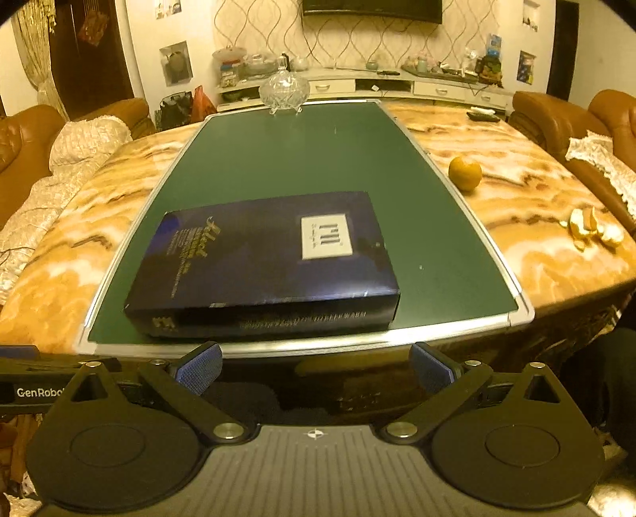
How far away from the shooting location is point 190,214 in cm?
34.7

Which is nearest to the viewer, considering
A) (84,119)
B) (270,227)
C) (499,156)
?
(270,227)

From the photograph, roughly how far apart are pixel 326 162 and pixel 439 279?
0.330 metres

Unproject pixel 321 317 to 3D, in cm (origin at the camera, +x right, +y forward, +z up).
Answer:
(0.5, 27.0, -4.0)

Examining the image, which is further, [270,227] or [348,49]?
[348,49]

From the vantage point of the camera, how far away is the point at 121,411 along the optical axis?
5.4 centimetres

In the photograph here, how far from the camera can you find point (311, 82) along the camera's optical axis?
5.804 feet

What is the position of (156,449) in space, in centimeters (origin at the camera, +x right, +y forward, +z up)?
(-3.2, 4.5, -3.5)

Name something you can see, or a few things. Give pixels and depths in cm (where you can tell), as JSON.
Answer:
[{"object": "remote", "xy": [482, 116], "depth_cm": 78.9}, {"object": "cut-glass lidded bowl", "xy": [284, 92]}, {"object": "orange", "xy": [464, 172], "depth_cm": 44.6}, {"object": "board", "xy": [301, 158], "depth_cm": 55.9}]

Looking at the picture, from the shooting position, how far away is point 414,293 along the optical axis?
12.64 inches

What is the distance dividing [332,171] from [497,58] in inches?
103.62

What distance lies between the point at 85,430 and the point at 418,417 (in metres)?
0.078

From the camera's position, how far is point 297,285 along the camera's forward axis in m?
0.262

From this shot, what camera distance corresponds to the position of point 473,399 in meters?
0.069

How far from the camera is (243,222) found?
327 mm

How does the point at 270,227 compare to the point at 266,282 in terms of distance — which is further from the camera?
the point at 270,227

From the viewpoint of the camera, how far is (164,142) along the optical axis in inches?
30.29

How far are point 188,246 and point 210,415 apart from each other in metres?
0.277
